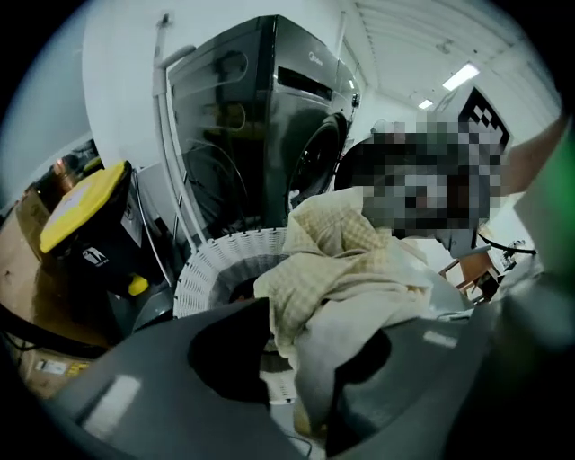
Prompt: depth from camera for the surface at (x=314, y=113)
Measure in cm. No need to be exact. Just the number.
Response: 24

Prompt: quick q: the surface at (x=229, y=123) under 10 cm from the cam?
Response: no

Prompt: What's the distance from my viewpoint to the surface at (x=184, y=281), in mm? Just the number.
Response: 248

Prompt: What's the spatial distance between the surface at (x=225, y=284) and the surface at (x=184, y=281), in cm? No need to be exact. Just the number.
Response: 20

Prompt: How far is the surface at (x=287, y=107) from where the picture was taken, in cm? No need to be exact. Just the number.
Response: 18

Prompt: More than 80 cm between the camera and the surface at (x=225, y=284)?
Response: no

